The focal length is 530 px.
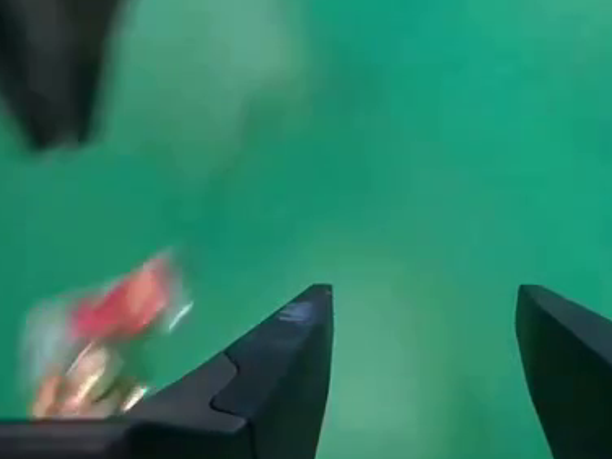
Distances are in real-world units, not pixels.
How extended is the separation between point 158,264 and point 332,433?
12.0 cm

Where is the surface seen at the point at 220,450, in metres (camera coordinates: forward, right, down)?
(0.050, -0.008, 0.020)

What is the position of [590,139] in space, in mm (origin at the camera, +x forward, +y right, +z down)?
(232, 133, -43)

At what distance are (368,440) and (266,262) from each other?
93 mm

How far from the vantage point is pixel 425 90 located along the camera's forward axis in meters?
0.27

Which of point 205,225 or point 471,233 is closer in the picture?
point 471,233

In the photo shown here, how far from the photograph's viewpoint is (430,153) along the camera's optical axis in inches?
10.02

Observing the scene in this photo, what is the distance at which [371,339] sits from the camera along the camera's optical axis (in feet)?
0.74

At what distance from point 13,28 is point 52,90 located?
0.076 ft

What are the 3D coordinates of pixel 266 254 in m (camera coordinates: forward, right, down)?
(0.258, -0.018, 0.012)

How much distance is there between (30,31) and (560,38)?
0.24 m

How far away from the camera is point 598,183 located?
0.22m

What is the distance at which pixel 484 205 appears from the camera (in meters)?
0.23

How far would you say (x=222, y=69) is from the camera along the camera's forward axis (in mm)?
318

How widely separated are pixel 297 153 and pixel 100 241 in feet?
0.36

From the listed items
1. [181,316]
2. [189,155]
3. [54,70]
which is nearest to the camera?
[54,70]

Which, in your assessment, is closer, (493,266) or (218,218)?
(493,266)

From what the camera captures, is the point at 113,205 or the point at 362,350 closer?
the point at 362,350

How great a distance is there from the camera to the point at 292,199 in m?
0.27

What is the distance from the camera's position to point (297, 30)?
31.5 cm

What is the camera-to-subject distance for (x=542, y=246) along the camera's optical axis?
8.62 inches

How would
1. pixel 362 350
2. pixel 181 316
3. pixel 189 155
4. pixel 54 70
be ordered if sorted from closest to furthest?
pixel 54 70 < pixel 362 350 < pixel 181 316 < pixel 189 155

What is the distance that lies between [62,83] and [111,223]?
99 mm
